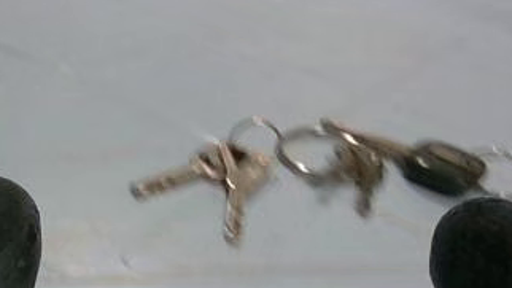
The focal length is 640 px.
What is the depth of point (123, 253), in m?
0.215
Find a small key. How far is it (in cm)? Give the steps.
Pixel: (436, 166)
Endpoints: (324, 119), (479, 183)
Size in the image = sqrt((479 - 324)^2 + (183 - 119)^2) = 168 px
Physical size: about 7.8 cm
Distance = focal length * physical size / size in the image = 640 * 7.8 / 168 = 29.7 cm
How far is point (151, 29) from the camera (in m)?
0.393
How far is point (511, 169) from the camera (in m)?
0.307
